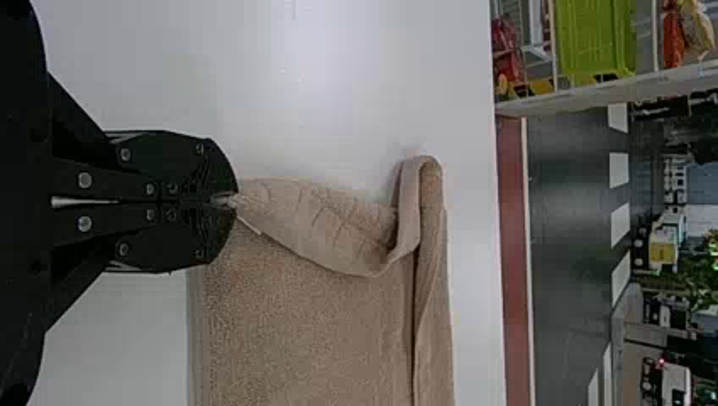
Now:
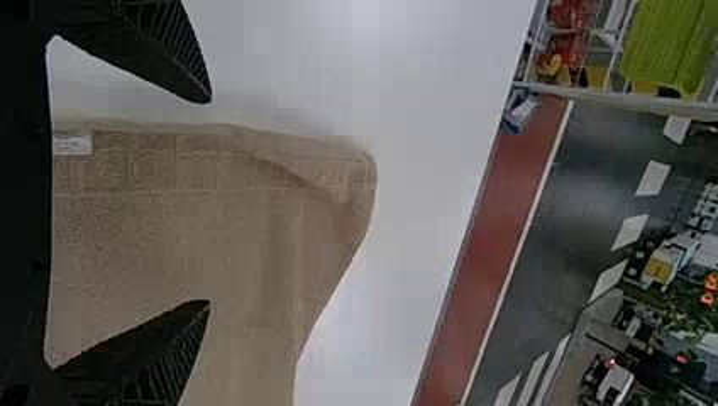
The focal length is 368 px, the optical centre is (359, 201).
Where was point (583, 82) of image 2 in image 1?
[532, 94]
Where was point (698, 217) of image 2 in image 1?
[671, 193]
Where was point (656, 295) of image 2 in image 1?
[671, 277]
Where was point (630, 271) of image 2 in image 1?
[637, 262]
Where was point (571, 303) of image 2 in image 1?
[598, 312]
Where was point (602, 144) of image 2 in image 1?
[563, 150]
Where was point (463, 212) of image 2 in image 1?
[493, 225]
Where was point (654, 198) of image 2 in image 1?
[627, 186]
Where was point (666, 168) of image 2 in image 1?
[625, 156]
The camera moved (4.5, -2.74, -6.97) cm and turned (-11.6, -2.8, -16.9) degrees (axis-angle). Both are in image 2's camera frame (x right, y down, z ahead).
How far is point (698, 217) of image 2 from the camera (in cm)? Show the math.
In image 1: (671, 193)
Lens distortion: small
Corrected for the turn = (671, 193) rotated by (11.6, 2.8, 16.9) degrees = (702, 215)
Parallax in x = 702 - 698 = 4 px, too small to triangulate
Depth by eye ≈ 1003.2 cm
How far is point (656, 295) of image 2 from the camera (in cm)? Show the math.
In image 1: (671, 277)
Lens distortion: small
Corrected for the turn = (671, 277) rotated by (11.6, 2.8, 16.9) degrees = (662, 293)
Parallax in x = 662 - 656 = 6 px, too small to triangulate
Depth by eye ≈ 704.8 cm
